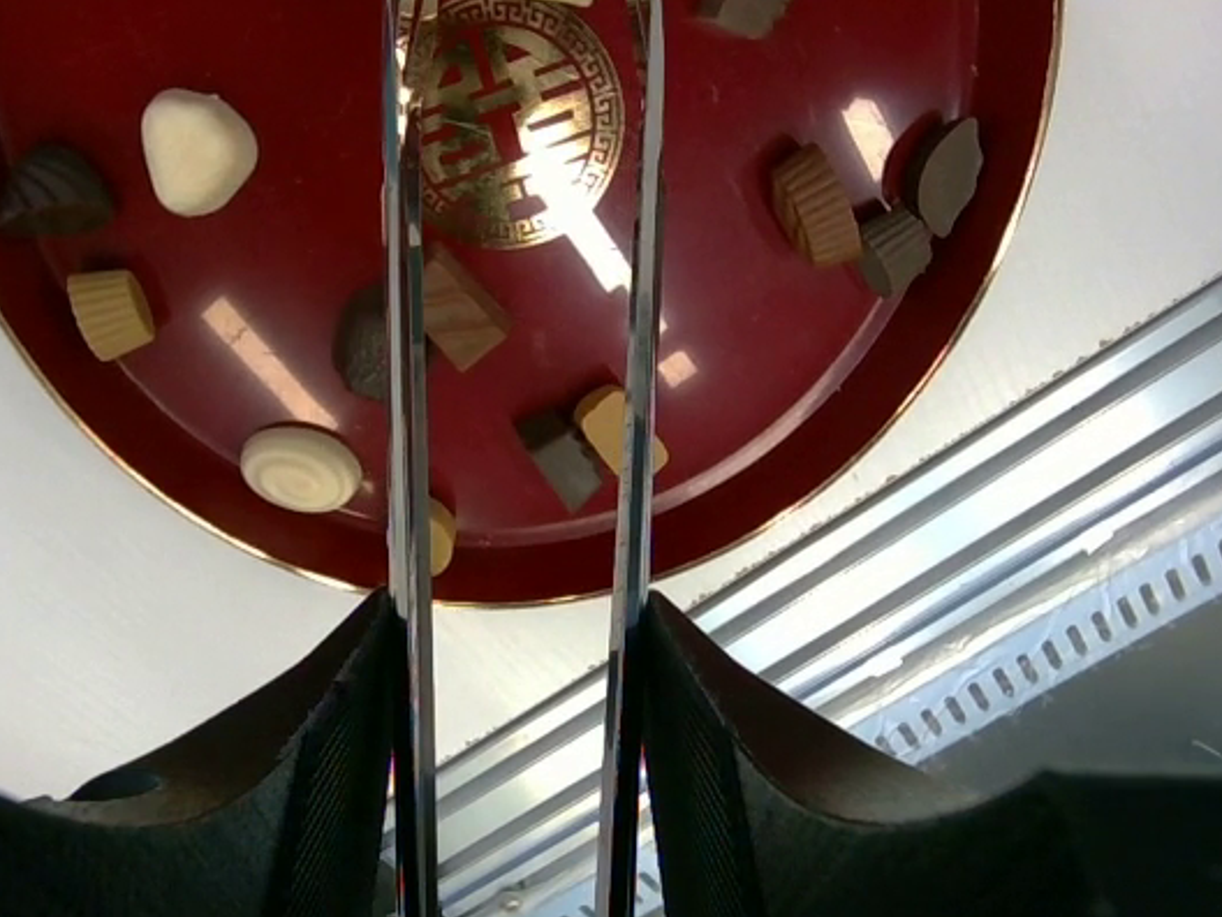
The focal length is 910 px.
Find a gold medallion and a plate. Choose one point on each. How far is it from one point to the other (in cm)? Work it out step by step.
Gold medallion: at (521, 121), depth ≈ 26.2 cm
Plate: at (33, 47), depth ≈ 24.4 cm
Gap across the image ≈ 13.3 cm
Depth gap = 26.2 - 24.4 = 1.8 cm
Straight-line distance = sqrt(gap across the image^2 + depth gap^2) = sqrt(13.3^2 + 1.8^2) = 13.4 cm
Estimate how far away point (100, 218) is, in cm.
25.6
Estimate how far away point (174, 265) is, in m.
0.273
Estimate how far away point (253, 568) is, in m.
0.328
